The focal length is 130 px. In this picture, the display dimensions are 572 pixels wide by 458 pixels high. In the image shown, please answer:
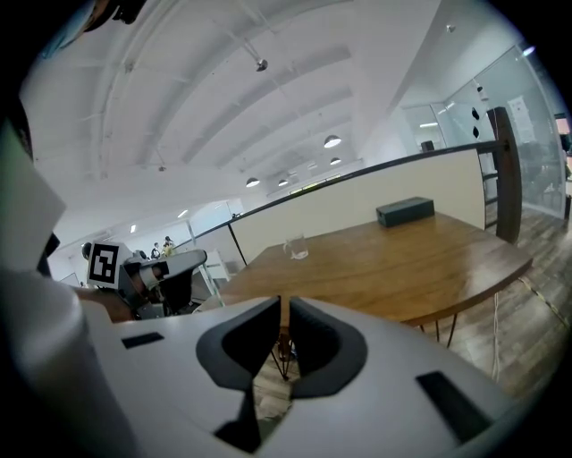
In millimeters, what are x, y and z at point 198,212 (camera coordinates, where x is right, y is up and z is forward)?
(-3595, 660, 4852)

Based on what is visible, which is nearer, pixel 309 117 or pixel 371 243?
pixel 371 243

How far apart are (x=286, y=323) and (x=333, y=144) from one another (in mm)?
4531

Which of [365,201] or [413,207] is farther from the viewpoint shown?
[365,201]

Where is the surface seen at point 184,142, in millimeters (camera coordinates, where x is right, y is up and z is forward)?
(-2756, 2298, 2710)

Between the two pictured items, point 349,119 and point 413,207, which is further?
point 349,119

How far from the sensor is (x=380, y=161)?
364.3cm

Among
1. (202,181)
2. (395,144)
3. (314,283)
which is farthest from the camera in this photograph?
(202,181)

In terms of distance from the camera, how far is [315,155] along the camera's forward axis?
5.764m

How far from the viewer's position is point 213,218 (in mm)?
5338

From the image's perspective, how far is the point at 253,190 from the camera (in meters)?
6.052

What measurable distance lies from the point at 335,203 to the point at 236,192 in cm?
523.6

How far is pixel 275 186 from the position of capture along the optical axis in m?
6.811

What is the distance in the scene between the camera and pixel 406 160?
52.6 cm

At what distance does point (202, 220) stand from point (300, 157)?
16.706 feet

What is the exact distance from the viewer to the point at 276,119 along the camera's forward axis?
3.352m

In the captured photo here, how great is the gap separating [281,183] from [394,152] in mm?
4940

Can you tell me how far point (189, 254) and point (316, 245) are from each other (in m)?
0.557

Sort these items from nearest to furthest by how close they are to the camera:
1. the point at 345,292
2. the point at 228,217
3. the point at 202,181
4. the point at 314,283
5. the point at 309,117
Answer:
the point at 345,292 → the point at 314,283 → the point at 309,117 → the point at 202,181 → the point at 228,217

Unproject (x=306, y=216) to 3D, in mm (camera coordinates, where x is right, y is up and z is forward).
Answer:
(108, 76, 793)

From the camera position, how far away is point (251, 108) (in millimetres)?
2709

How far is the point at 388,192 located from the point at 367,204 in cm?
12.7

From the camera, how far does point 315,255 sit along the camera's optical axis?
550 millimetres
